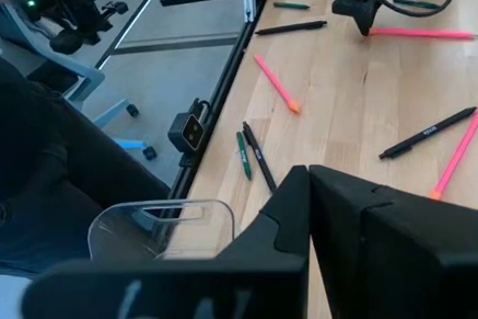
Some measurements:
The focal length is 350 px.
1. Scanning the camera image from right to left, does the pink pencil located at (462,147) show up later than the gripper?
no
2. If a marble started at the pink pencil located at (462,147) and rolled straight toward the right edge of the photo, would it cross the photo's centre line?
no
